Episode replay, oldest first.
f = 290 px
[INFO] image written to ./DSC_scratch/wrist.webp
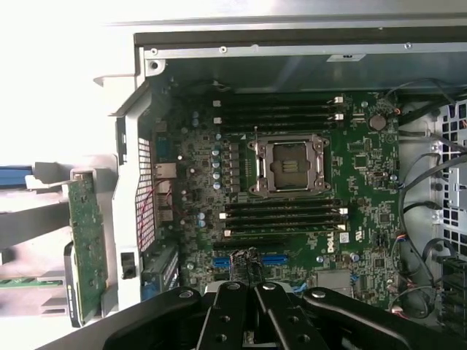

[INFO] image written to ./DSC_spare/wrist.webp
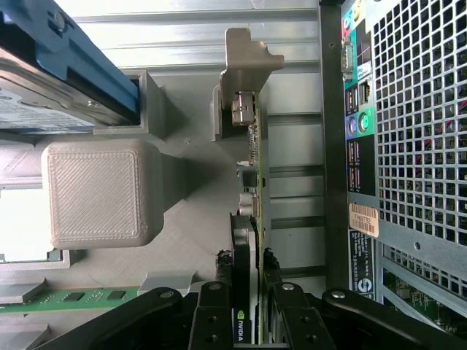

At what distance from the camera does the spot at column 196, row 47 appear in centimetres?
21.6 cm
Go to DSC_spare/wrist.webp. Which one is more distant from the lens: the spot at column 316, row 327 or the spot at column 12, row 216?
the spot at column 12, row 216
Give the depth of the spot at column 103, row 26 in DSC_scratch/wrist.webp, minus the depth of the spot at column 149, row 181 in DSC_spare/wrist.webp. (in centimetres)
12.5 cm
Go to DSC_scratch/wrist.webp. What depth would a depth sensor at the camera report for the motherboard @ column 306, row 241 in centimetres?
36.5 cm
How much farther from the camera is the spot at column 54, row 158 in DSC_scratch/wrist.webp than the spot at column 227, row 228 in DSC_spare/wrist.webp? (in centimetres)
15.2 cm
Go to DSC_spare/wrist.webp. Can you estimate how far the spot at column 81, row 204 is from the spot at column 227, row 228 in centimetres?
15.1 cm
